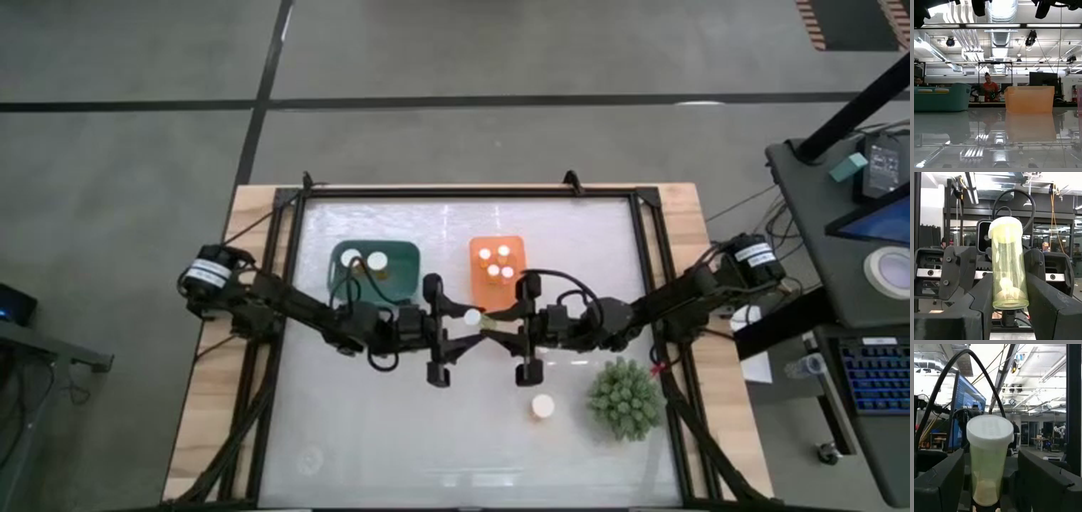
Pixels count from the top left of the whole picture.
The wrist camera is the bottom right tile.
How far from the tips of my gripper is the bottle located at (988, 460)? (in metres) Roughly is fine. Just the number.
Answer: 0.02
